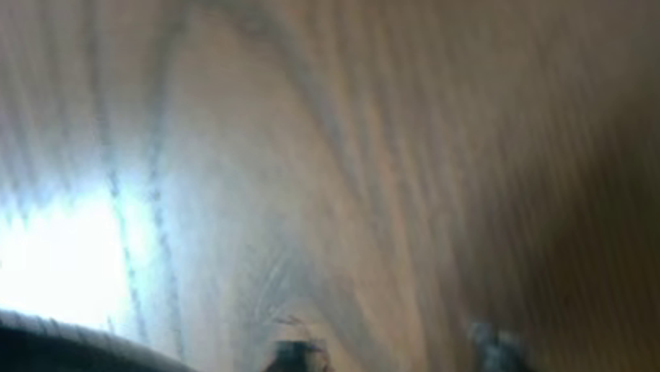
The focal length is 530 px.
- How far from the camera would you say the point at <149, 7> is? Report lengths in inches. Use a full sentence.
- Relative to the camera, the point at <149, 7> sits at a depth of 7.8 in.
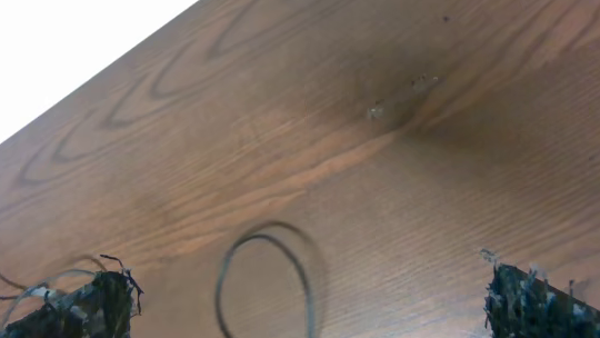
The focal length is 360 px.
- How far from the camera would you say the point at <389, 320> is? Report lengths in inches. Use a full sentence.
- Relative to the camera, the point at <389, 320> sits at a depth of 13.2 in.
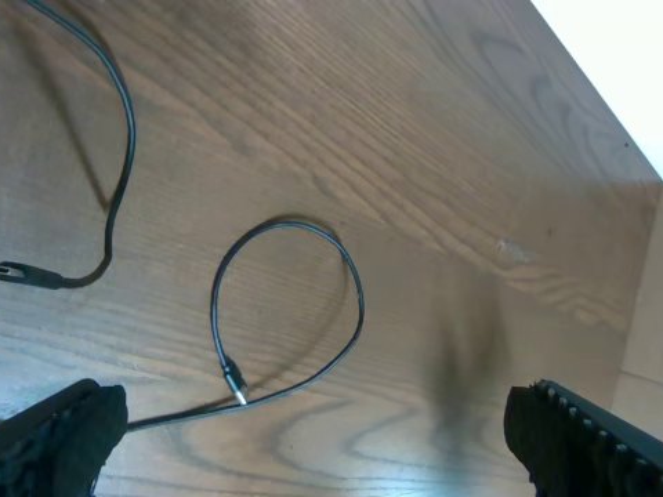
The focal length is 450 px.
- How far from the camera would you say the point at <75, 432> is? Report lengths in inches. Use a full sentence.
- Relative to the camera, the point at <75, 432> sits at a depth of 3.1 in.
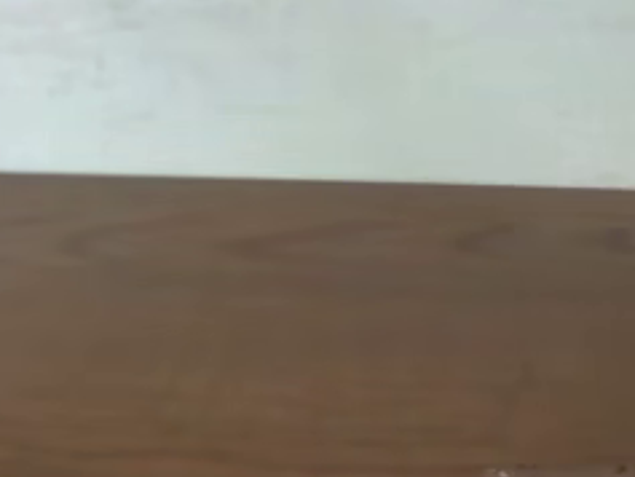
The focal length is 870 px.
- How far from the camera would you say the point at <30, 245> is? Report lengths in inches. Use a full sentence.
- Relative to the camera, the point at <30, 245> sits at a depth of 22.2 in.
